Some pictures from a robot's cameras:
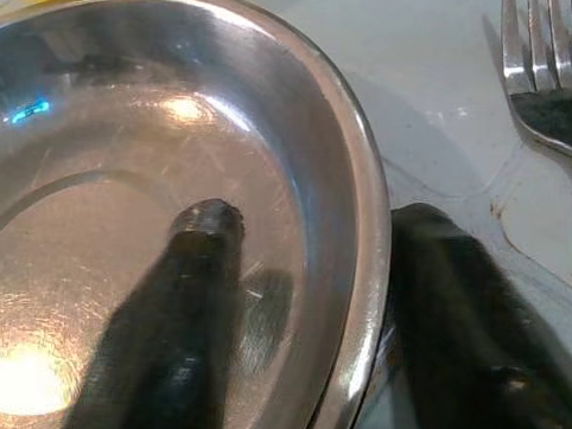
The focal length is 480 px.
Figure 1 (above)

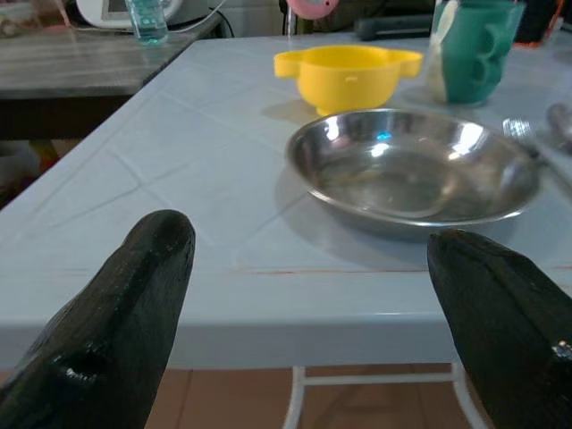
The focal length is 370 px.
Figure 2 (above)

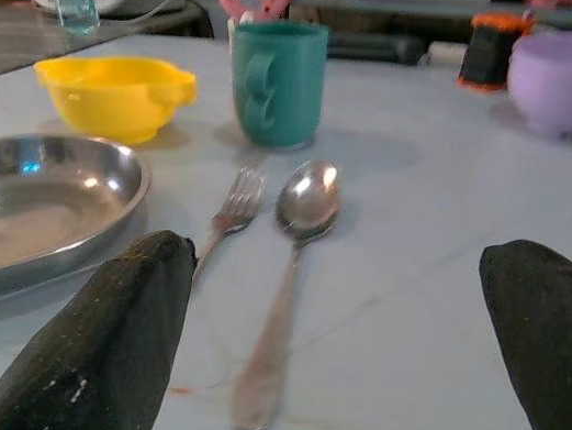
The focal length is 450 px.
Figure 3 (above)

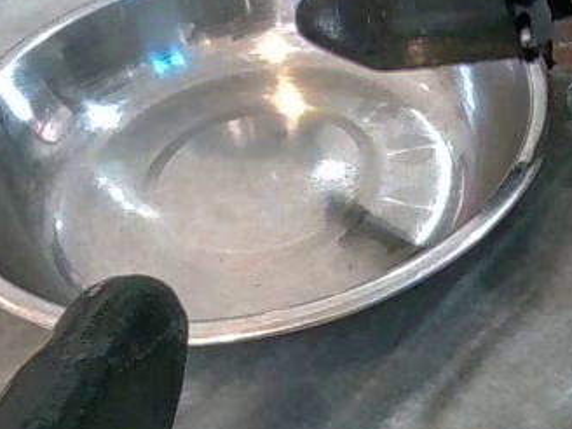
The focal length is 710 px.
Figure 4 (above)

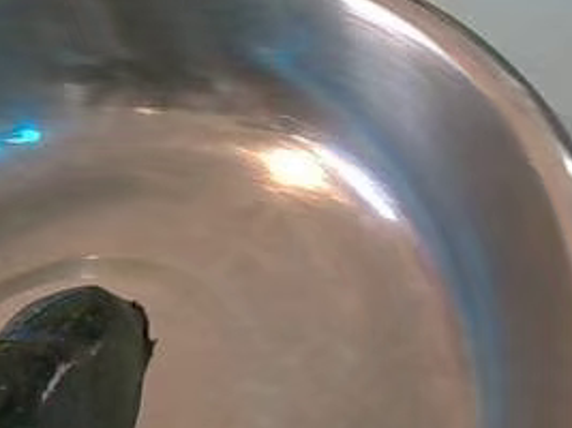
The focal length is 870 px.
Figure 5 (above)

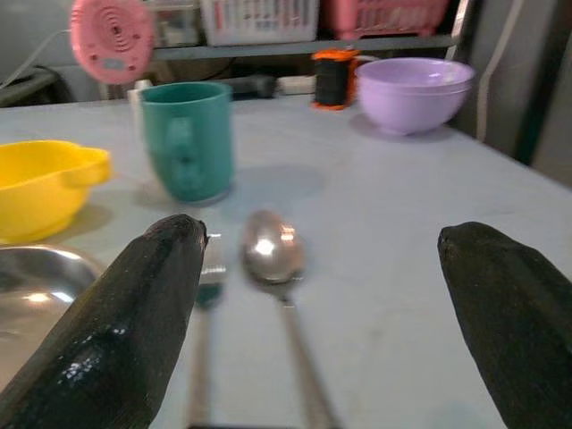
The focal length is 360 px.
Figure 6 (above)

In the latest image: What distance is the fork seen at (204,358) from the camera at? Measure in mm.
191 mm

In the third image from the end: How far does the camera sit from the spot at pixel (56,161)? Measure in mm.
231 mm

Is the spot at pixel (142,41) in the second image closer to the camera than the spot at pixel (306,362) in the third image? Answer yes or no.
no

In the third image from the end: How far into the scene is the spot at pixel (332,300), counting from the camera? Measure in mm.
145 mm

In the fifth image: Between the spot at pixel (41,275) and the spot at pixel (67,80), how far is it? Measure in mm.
35 mm

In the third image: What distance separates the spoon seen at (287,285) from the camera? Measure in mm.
237 mm

